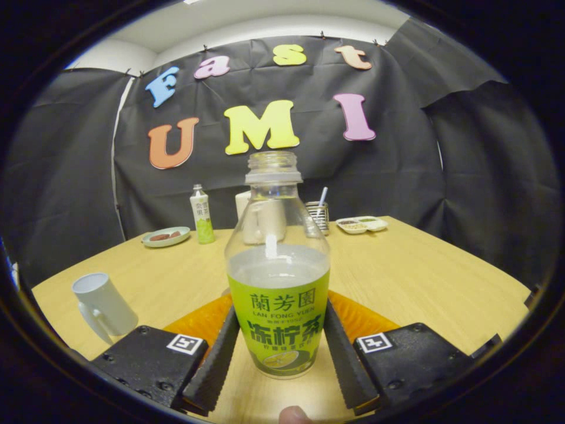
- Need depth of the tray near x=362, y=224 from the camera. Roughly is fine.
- About 52 cm from the camera.
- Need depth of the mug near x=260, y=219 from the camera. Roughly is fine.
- About 10 cm from the camera.
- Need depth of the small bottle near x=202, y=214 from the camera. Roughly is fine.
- About 54 cm from the camera.
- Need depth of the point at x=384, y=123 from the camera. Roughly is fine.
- About 63 cm from the camera.
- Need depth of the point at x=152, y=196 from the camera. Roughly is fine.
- About 79 cm from the camera.
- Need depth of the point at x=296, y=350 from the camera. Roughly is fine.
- About 9 cm from the camera.
